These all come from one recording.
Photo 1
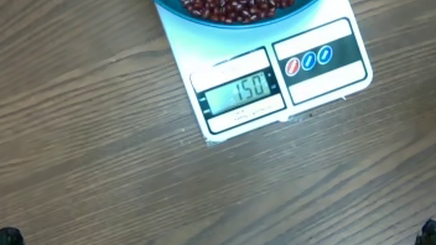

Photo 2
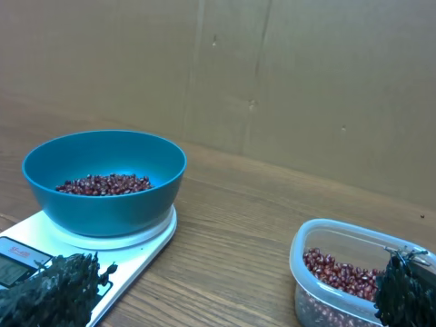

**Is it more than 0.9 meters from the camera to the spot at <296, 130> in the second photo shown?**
no

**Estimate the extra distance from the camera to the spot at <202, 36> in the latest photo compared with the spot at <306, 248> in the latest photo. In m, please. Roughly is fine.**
0.27 meters

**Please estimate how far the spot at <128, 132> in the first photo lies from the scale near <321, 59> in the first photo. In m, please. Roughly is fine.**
0.18 meters

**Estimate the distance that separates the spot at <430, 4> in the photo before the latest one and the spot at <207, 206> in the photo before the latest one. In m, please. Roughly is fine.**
0.27 meters

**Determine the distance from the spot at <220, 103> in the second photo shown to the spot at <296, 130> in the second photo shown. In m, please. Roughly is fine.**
0.17 meters

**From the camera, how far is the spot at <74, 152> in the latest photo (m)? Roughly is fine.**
0.39 meters

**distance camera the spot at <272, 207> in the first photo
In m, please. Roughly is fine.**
0.35 meters

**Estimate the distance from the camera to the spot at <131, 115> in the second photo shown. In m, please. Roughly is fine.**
0.73 meters

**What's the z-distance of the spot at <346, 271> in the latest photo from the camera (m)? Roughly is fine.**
0.33 meters

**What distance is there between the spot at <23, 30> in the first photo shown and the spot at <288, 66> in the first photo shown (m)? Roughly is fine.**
0.24 meters

